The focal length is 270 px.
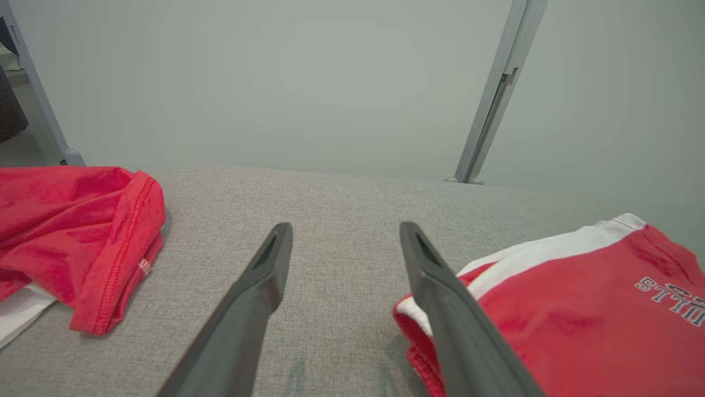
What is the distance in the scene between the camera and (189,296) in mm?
185

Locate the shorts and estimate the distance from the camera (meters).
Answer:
(578,320), 0.177 meters

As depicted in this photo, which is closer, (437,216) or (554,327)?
(554,327)

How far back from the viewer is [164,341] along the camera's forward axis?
15.8 cm

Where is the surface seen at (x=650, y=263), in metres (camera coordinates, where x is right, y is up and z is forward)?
(0.274, -0.048, 0.236)

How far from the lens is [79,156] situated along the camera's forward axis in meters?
0.646

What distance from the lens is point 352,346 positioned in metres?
0.165

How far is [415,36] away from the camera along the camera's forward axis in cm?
52.2

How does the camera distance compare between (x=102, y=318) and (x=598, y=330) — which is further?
(x=598, y=330)

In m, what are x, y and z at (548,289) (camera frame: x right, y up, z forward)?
(0.140, -0.056, 0.191)

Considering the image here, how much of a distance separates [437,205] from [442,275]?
0.839 ft

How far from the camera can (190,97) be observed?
57.6 centimetres

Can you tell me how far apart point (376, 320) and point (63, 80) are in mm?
820

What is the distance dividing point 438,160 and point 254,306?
0.662 metres

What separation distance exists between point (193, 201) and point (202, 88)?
407mm

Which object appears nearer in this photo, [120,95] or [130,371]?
[130,371]

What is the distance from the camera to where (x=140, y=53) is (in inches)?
20.67

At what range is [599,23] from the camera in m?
0.508
